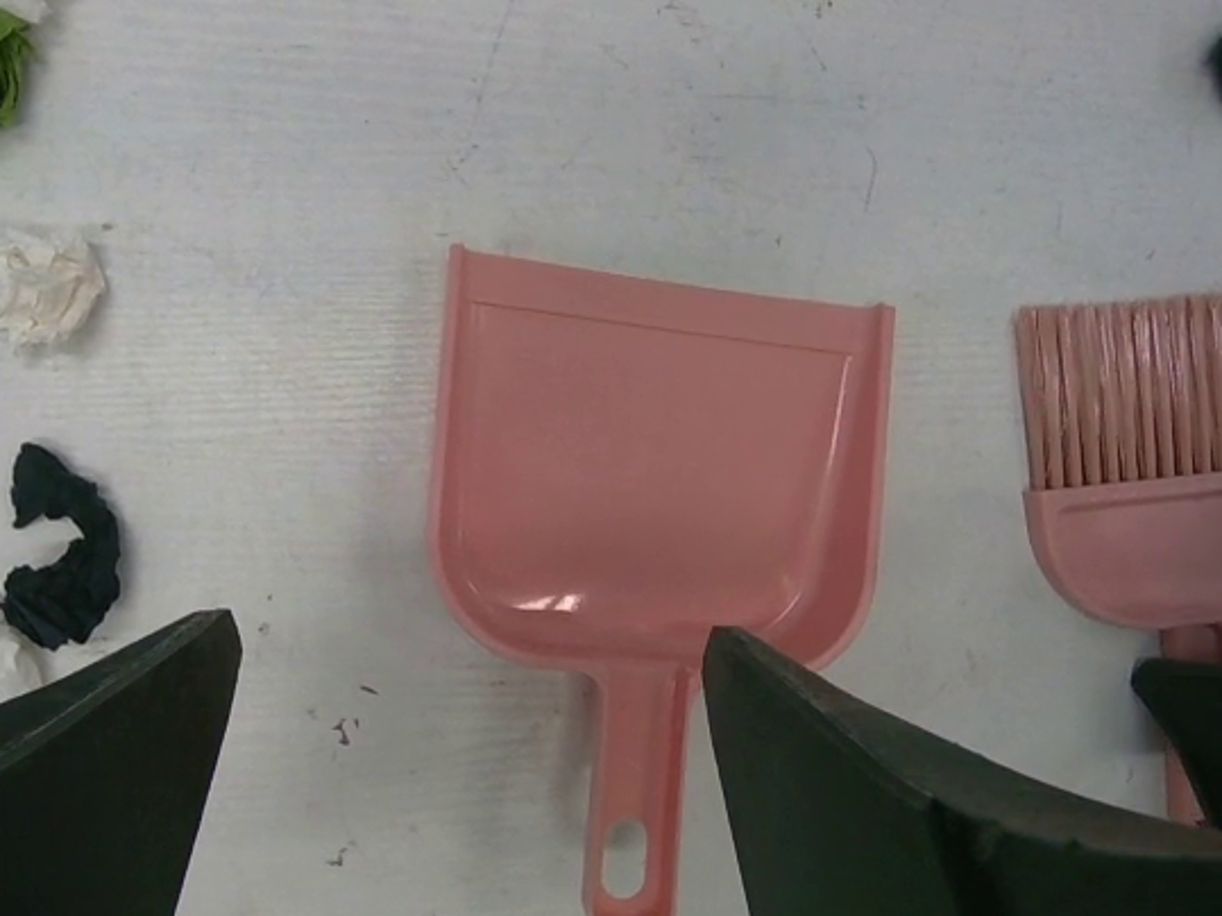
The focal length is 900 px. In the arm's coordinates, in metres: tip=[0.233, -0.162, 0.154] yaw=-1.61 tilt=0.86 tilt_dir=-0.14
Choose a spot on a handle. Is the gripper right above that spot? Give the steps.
Handle: at (640, 701)
Going straight down, the gripper lands at: (437, 576)
Offset right in the image ≈ 0.060 m
Offset up in the image ≈ -0.037 m
Image right, in the arm's axes = (cos(yaw), sin(yaw)) = (cos(-1.61), sin(-1.61)) = (-0.039, -0.999)
Image up, in the arm's axes = (-sin(yaw), cos(yaw)) = (0.999, -0.039)
Move = offset right × image right + offset up × image up = 0.060 × (-0.039, -0.999) + (-0.037) × (0.999, -0.039) = (-0.039, -0.058) m
New position = tip + move = (0.233, -0.162) + (-0.039, -0.058) = (0.194, -0.220) m
Distance to move = √((-0.039)² + (-0.058)²) = 0.070 m
Lined up (within 0.02 m)? 0.070 ≥ 0.02, so no
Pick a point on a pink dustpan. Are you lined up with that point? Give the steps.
Pink dustpan: at (660, 452)
Going straight down, the gripper lands at: (437, 576)
Offset right in the image ≈ 0.072 m
Offset up in the image ≈ 0.040 m
Image right, in the arm's axes = (cos(yaw), sin(yaw)) = (cos(-1.61), sin(-1.61)) = (-0.039, -0.999)
Image up, in the arm's axes = (-sin(yaw), cos(yaw)) = (0.999, -0.039)
Move = offset right × image right + offset up × image up = 0.072 × (-0.039, -0.999) + 0.040 × (0.999, -0.039) = (0.037, -0.073) m
New position = tip + move = (0.233, -0.162) + (0.037, -0.073) = (0.270, -0.235) m
Distance to move = √(0.037² + (-0.073)²) = 0.082 m
Lined up (within 0.02 m)? 0.082 ≥ 0.02, so no
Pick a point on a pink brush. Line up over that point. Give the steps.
Pink brush: at (1123, 379)
Going straight down, the gripper lands at: (437, 576)
Offset right in the image ≈ 0.236 m
Offset up in the image ≈ 0.068 m
Image right, in the arm's axes = (cos(yaw), sin(yaw)) = (cos(-1.61), sin(-1.61)) = (-0.039, -0.999)
Image up, in the arm's axes = (-sin(yaw), cos(yaw)) = (0.999, -0.039)
Move = offset right × image right + offset up × image up = 0.236 × (-0.039, -0.999) + 0.068 × (0.999, -0.039) = (0.059, -0.238) m
New position = tip + move = (0.233, -0.162) + (0.059, -0.238) = (0.292, -0.400) m
Distance to move = √(0.059² + (-0.238)²) = 0.245 m
Lined up already (within 0.02 m)? 0.245 ≥ 0.02, so no
